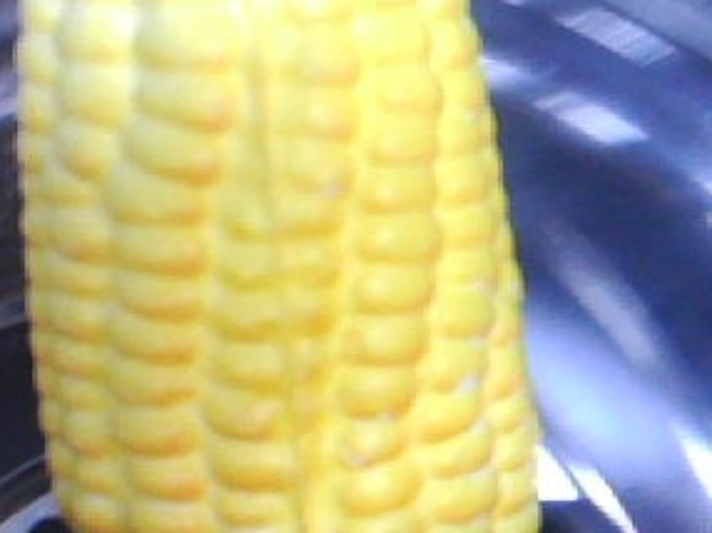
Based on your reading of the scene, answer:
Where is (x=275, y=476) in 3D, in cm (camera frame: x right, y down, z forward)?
(-0.6, 1.6, 9.1)

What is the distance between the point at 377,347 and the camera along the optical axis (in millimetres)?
91

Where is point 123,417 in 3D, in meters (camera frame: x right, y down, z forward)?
(-0.018, 0.011, 0.092)

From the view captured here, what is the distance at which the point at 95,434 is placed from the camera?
9.4 cm

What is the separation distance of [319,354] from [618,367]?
125 mm

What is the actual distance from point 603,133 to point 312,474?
0.105 metres

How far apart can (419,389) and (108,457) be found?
0.081 ft

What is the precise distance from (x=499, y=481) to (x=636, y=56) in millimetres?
93

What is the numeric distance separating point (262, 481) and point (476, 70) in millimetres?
36

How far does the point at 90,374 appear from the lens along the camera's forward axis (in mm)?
93

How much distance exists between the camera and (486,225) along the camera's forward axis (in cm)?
9.7

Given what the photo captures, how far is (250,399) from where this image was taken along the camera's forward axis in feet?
0.294

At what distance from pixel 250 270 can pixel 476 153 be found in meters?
0.021

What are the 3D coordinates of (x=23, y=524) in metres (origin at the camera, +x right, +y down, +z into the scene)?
(-0.056, 0.043, 0.204)

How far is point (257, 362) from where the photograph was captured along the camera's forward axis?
0.089 meters

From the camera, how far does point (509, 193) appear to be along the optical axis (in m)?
0.188

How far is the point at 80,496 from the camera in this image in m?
0.097

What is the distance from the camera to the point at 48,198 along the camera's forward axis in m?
0.092
